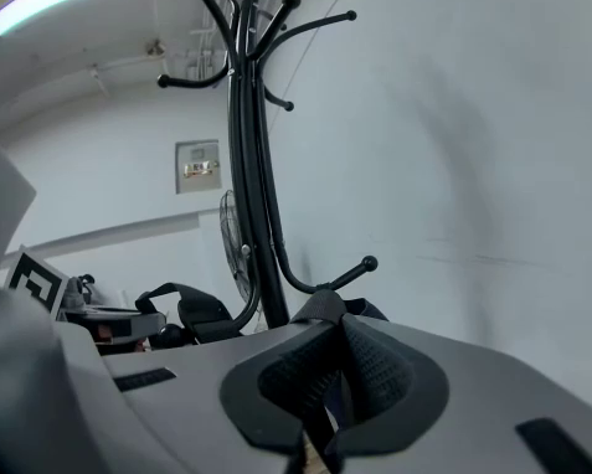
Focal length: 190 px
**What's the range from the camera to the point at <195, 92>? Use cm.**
Around 206.6 cm

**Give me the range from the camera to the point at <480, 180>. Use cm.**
Around 26.6 cm

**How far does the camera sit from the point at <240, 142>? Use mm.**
Around 232 mm

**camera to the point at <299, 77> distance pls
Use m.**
Around 1.048 m

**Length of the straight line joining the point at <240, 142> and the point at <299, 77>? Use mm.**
Around 1264 mm

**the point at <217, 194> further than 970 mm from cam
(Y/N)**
Y

